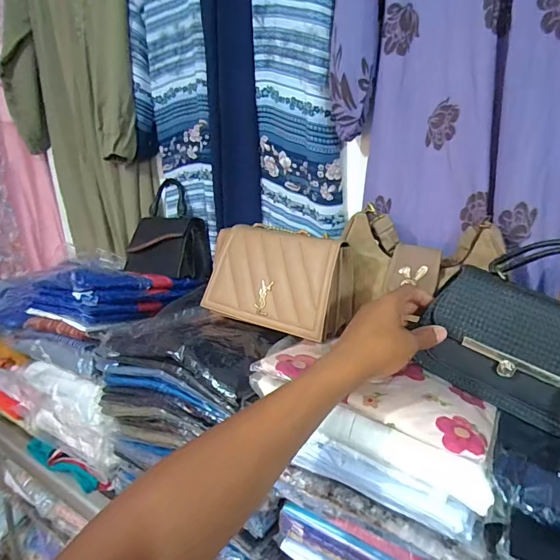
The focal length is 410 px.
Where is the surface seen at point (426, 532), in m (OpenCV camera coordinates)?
(0.135, 0.232, 0.374)

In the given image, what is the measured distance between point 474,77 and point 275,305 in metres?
0.402

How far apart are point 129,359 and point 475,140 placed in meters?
0.576

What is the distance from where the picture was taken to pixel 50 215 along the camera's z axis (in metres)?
1.295

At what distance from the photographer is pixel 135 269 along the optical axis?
973 millimetres

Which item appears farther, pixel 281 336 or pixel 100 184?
pixel 100 184

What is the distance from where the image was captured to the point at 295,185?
0.736 meters

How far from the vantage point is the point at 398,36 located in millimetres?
577

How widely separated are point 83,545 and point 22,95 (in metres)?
1.326

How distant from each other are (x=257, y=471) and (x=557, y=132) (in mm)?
514

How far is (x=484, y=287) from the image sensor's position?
1.413 feet

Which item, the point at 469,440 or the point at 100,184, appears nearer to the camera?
the point at 469,440

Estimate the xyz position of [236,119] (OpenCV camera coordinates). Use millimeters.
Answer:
(-83, -309, 783)

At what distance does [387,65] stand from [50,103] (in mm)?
1016

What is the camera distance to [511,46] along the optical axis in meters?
0.496

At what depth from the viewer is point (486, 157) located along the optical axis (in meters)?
0.549

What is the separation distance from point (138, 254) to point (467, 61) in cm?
76.2

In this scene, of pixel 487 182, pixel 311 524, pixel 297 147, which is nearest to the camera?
pixel 311 524

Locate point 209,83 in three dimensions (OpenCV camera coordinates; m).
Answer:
(-0.137, -0.381, 0.787)

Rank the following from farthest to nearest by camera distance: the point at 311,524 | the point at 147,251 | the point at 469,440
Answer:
the point at 147,251, the point at 311,524, the point at 469,440

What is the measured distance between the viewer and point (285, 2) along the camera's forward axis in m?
0.666

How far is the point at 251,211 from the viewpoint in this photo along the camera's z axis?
82.0 centimetres

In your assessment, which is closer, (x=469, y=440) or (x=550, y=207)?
(x=469, y=440)
